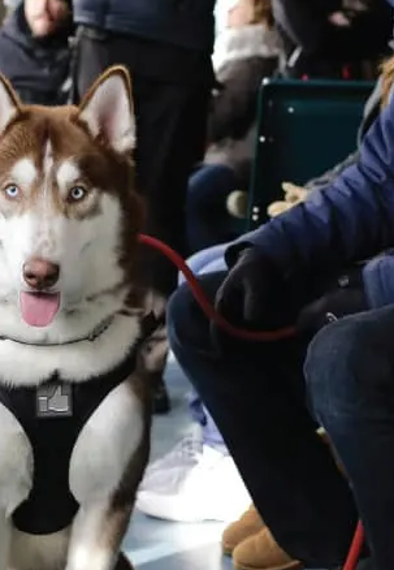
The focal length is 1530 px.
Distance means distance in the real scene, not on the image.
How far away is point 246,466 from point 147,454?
1.01ft

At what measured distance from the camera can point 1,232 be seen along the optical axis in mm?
2414

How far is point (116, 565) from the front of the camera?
8.78ft

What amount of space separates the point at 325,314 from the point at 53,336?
468 millimetres

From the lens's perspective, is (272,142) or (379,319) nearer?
(379,319)

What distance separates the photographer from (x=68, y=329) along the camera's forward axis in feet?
8.18

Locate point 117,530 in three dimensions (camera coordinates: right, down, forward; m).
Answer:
(-0.13, 0.40, 2.50)

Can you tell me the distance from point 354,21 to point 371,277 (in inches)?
125

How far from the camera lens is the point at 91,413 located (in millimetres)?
2475

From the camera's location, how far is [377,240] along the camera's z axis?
9.54 feet

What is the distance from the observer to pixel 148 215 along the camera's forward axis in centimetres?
485

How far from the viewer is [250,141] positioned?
21.7 feet

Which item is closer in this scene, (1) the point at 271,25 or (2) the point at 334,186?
(2) the point at 334,186

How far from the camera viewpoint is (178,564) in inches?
138

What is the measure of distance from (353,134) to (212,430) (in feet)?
3.50

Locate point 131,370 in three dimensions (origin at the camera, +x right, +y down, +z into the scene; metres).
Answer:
(-0.11, 0.14, 2.56)

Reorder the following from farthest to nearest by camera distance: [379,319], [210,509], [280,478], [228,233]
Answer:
[228,233]
[210,509]
[280,478]
[379,319]

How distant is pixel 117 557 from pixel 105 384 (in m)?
0.34

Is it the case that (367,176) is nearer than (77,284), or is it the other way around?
(77,284)

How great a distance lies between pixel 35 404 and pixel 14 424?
0.15ft

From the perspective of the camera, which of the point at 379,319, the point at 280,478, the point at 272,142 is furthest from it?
the point at 272,142

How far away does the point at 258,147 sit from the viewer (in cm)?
481

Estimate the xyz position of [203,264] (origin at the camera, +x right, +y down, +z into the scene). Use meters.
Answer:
(0.02, -0.06, 4.68)
